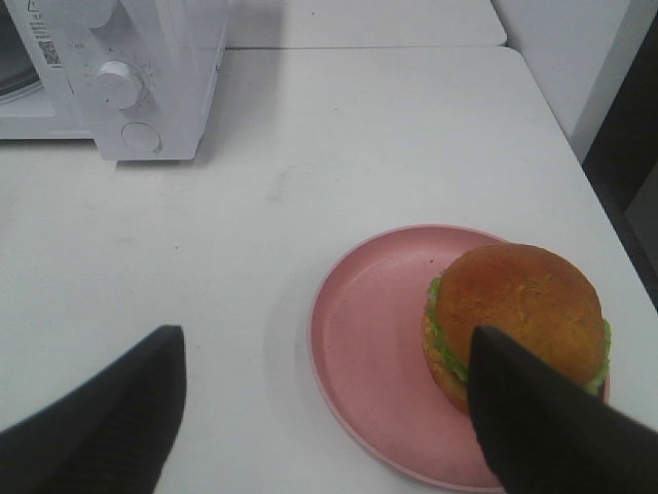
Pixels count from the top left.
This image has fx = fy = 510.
What are the coordinates, in inches, of the burger in a camera-centered frame with axes x right, y down, z forward?
(4.4, 1.4, 11.9)
Give the position of the round button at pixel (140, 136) in the camera frame (x right, y down, z forward), in inches.
(-7.2, -3.4, 19.6)
